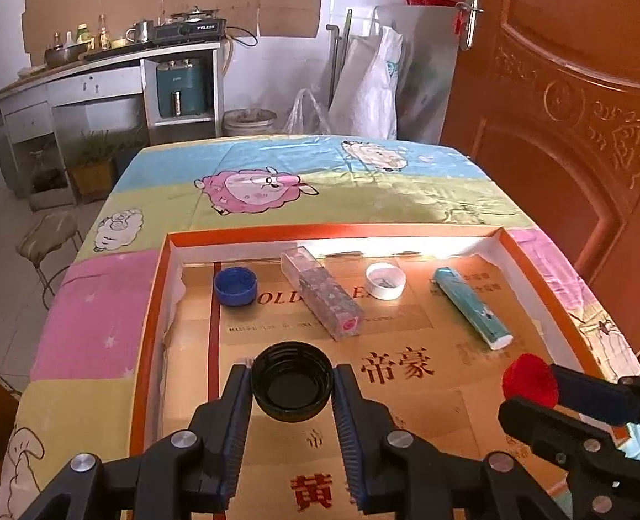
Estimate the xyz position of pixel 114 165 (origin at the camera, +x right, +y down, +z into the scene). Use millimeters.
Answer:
(-1023, -500, 1444)

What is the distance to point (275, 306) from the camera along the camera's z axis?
0.758ft

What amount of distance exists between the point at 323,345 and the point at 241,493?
0.337 feet

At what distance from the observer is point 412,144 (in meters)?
0.542

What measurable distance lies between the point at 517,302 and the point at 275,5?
192.7 centimetres

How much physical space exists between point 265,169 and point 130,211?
169mm

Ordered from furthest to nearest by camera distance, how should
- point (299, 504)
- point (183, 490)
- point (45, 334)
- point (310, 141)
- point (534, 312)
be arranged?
point (310, 141)
point (534, 312)
point (45, 334)
point (299, 504)
point (183, 490)

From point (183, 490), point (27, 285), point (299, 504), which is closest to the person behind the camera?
point (183, 490)

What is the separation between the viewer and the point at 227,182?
1.221ft

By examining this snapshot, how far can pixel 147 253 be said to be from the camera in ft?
0.869

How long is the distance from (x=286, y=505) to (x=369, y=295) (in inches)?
6.25

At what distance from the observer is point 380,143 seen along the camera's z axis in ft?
1.714

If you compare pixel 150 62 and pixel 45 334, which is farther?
pixel 150 62

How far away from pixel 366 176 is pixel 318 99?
5.031 feet

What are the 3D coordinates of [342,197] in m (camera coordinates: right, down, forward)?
(0.024, -0.068, 0.362)

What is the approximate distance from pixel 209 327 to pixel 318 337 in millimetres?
71

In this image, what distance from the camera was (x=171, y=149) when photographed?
0.454m

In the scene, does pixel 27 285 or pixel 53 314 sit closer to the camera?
pixel 53 314

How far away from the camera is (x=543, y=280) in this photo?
24.2 centimetres

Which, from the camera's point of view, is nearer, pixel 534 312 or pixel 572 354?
pixel 572 354

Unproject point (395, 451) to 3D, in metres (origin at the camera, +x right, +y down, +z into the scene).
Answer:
(0.019, 0.046, 0.072)

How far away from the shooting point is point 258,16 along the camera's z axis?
1.494 metres

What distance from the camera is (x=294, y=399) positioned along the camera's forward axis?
4.56 inches
